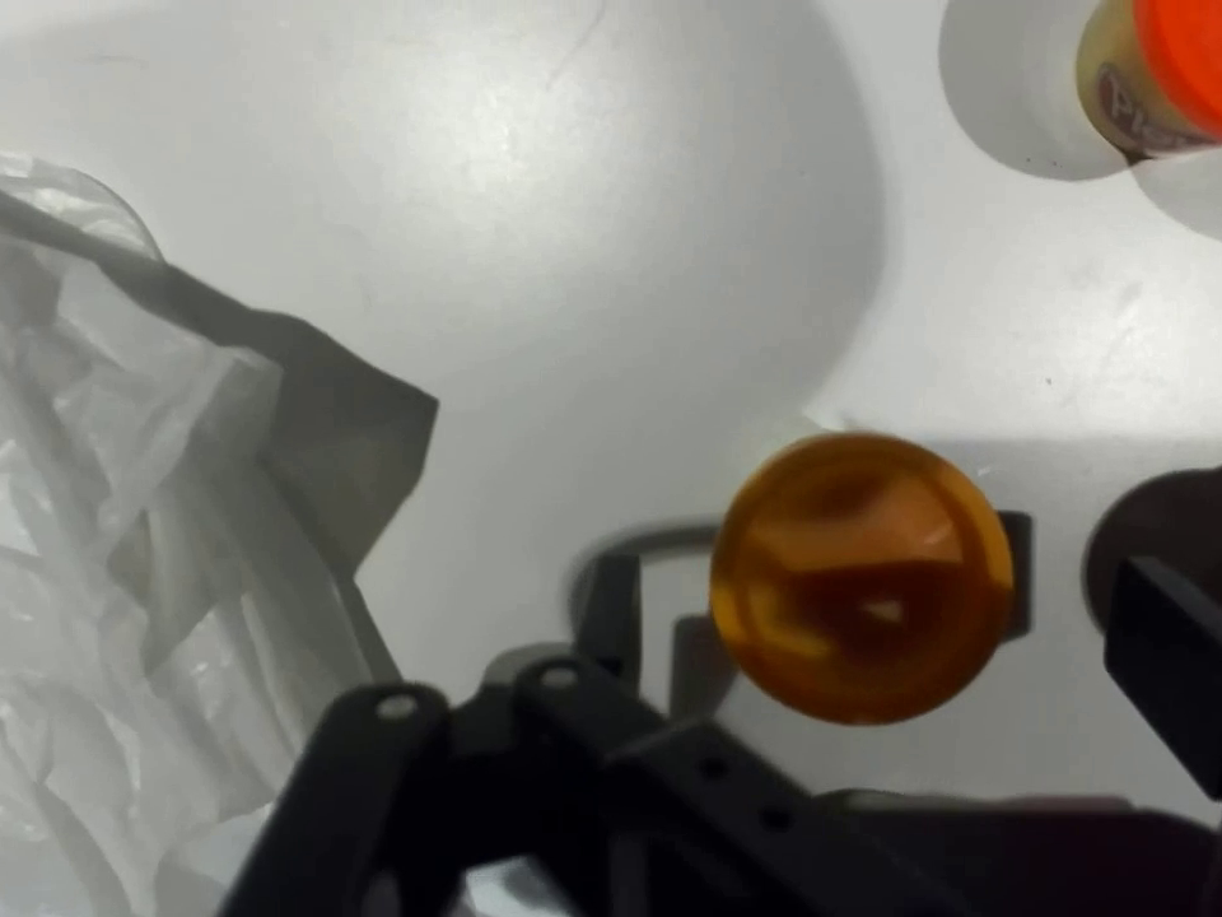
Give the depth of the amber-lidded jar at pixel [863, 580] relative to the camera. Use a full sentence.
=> In camera coordinates, the amber-lidded jar at pixel [863, 580] has a depth of 16.5 cm.
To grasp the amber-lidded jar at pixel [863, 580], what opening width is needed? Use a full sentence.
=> The span of the amber-lidded jar at pixel [863, 580] from edge to edge is 5.2 cm.
